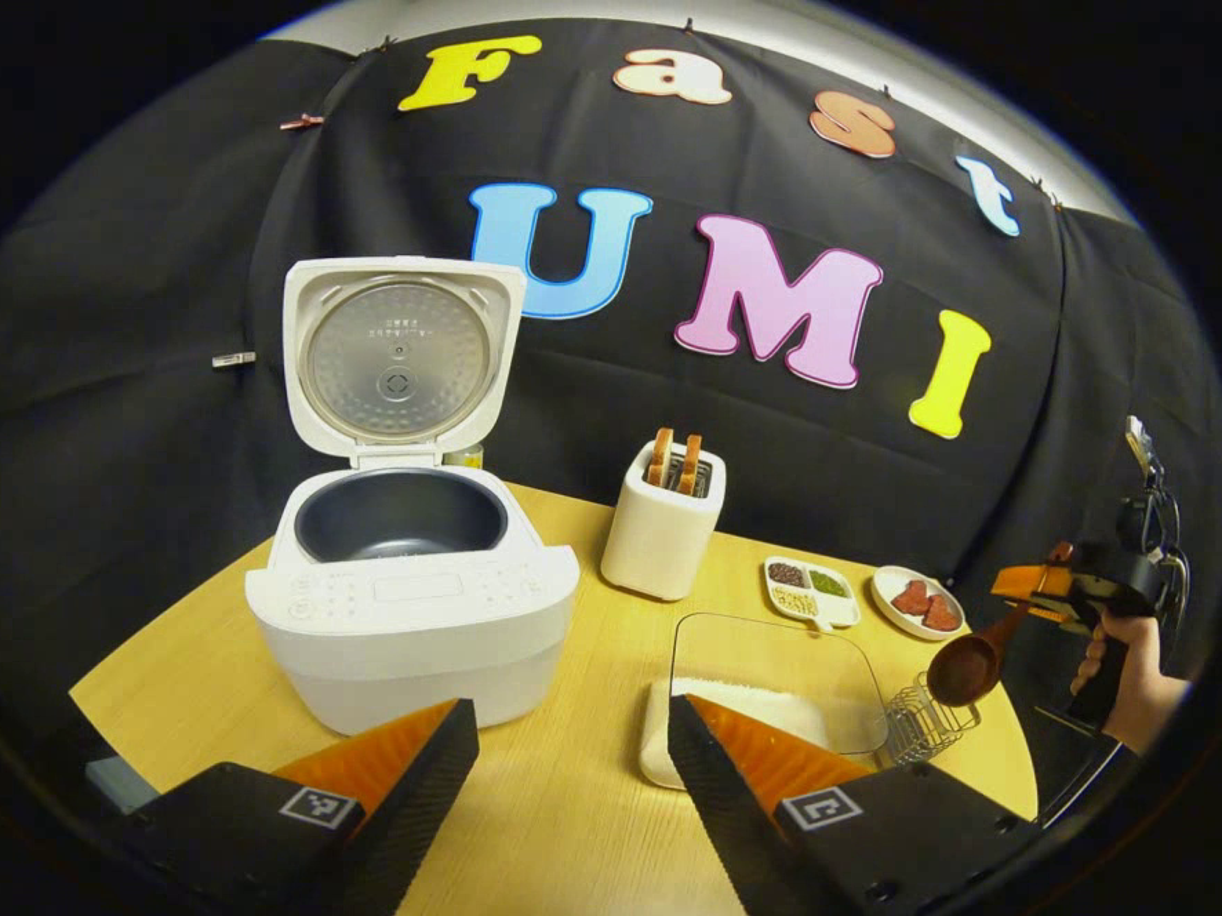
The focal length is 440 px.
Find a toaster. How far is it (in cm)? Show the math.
Position in the image: (661, 522)
Edge pixels: (619, 500), (715, 529)
Size in the image = sqrt((715 - 619)^2 + (529 - 500)^2) = 100 px
Real size ≈ 12.4 cm
Depth = focal length * real size / size in the image = 440 * 12.4 / 100 = 54.6 cm
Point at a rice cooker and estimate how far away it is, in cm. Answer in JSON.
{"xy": [406, 607], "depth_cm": 23.6}
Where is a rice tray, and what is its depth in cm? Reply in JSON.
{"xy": [771, 662], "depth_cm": 46.9}
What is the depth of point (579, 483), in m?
0.850
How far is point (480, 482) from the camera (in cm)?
46.4
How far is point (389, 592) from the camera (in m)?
0.243
